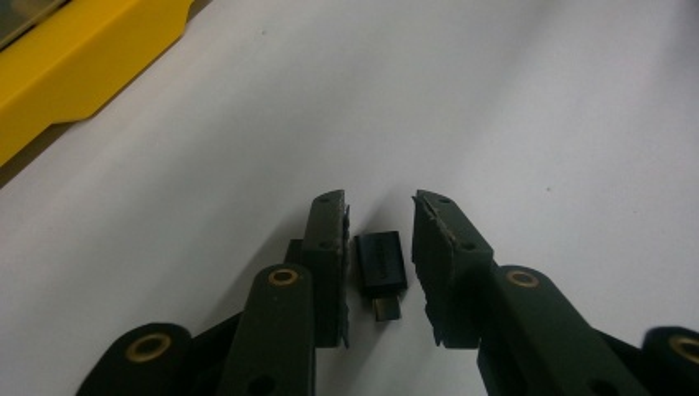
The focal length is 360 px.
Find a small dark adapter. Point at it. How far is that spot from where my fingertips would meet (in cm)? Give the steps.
Where the fingertips would meet: at (380, 222), depth ≈ 11.4 cm
Small dark adapter: at (379, 253), depth ≈ 11.1 cm
Ahead = object depth - fingertip depth = 11.1 - 11.4 = -0.3 cm
Right of the fingertips ≈ 0.0 cm
Down from the fingertips ≈ 0.9 cm
Total distance = √(ahead² + right² + down²) = √((-0.3)² + 0.0² + 0.9²) = 0.9 cm
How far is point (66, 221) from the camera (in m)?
0.116
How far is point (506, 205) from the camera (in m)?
0.129
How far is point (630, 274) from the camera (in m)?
0.123
